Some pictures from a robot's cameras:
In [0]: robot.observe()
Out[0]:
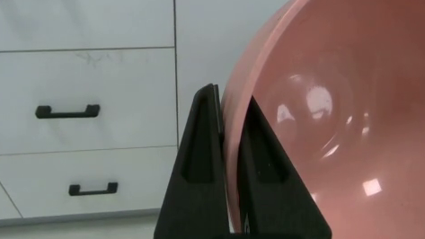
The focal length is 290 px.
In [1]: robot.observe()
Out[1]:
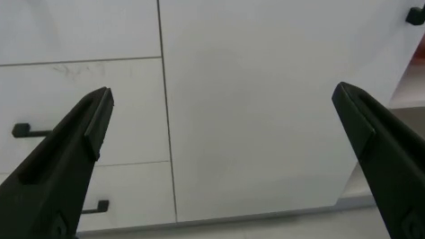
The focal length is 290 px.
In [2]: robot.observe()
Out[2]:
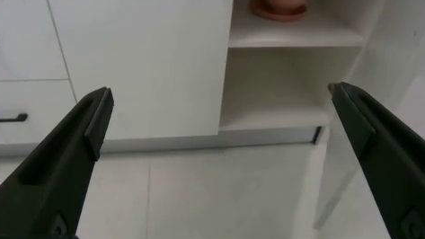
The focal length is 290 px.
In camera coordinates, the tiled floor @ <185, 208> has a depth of 83.5 cm.
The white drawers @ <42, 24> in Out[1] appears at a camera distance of 36.5 cm.
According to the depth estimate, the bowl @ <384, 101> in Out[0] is 17.4 cm from the camera.
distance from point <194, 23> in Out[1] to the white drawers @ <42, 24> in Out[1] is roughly 19.0 cm
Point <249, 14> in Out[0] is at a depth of 44.3 cm.
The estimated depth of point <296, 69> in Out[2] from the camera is 114.3 cm.
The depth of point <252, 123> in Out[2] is 94.4 cm.
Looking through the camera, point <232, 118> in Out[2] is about 95.1 cm away.
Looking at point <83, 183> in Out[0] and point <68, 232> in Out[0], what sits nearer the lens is point <83, 183> in Out[0].
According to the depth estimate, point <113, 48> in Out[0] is 44.9 cm from the camera.
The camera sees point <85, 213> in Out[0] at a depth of 70.1 cm.
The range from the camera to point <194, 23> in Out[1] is 38.7 cm.
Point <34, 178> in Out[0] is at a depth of 61.0 cm.
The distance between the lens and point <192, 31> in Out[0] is 44.7 cm.
